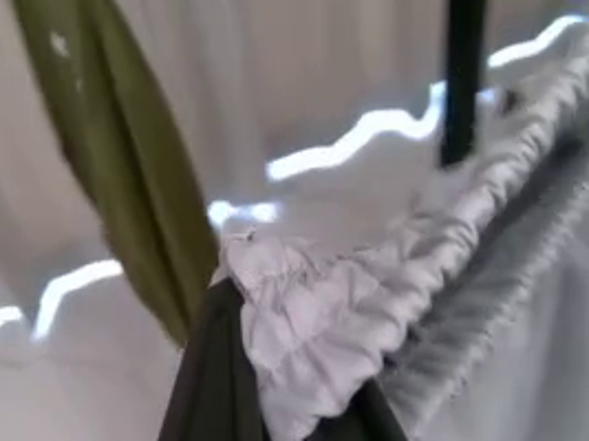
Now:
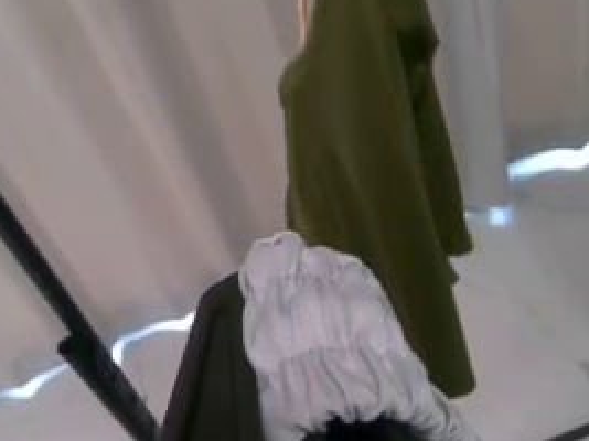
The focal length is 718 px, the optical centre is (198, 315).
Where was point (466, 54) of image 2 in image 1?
[212, 47]
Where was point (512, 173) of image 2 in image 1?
[273, 170]
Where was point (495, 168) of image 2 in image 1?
[254, 163]
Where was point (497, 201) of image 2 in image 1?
[262, 196]
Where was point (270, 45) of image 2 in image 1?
[11, 35]
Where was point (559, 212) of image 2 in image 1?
[319, 204]
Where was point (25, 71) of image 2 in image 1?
out of view
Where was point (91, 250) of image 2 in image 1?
out of view
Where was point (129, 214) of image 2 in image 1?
out of view
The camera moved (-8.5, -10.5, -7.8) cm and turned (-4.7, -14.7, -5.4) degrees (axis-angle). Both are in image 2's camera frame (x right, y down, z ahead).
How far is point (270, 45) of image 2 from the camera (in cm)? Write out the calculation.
Same point in image 1: (11, 35)
Lens distortion: small
With the camera's turn undone = (11, 35) rotated by (4.7, 14.7, 5.4) degrees = (226, -34)
Disparity in y = -34 - 45 = -79 px
Pixels from centre = -34 - 315 = -349 px
Depth = (focal length * move down - pixels from centre * move ahead) / disparity = (718 * (-10.5) - (-349) * (-7.8)) / (-79) = (-7539 - 2722.2) / (-79) = -10261.2 / (-79) = 129.9 cm
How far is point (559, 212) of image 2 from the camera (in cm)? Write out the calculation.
Same point in image 1: (319, 204)
Lens distortion: small
With the camera's turn undone = (319, 204) rotated by (4.7, 14.7, 5.4) degrees = (540, 153)
Disparity in y = 153 - 212 = -59 px
Pixels from centre = 153 - 315 = -162 px
Depth = (focal length * move down - pixels from centre * move ahead) / disparity = (718 * (-10.5) - (-162) * (-7.8)) / (-59) = (-7539 - 1263.6) / (-59) = -8802.6 / (-59) = 149.2 cm
